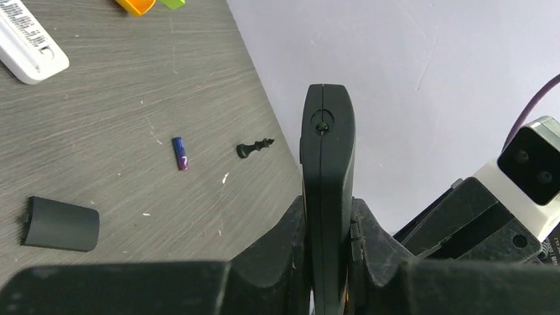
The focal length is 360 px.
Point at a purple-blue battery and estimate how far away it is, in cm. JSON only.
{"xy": [178, 148], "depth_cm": 45.8}
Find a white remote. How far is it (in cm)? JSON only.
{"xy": [16, 38], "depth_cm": 28.9}
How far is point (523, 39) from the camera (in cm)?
72.0
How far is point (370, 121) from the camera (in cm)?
80.9
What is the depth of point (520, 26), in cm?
71.3
